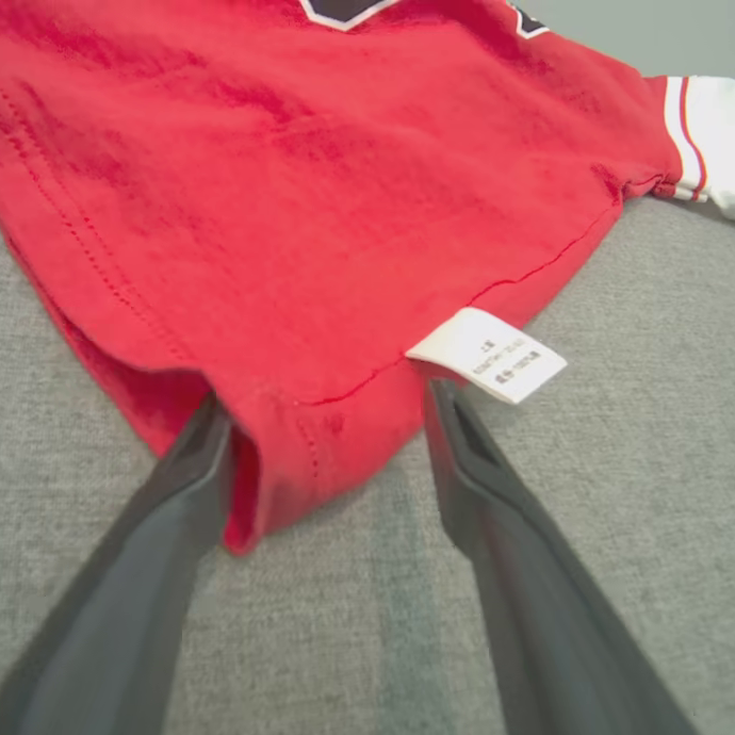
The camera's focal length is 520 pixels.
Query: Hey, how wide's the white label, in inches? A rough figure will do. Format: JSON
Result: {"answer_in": 1}
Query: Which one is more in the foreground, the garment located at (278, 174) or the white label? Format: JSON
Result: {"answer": "white label"}
